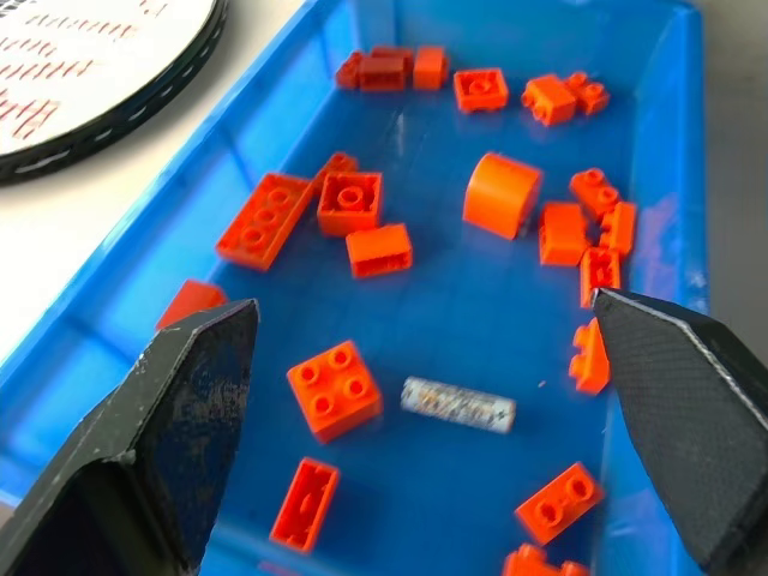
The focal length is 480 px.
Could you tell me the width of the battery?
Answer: 1.5 cm
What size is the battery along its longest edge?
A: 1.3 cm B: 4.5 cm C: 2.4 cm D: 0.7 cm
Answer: B
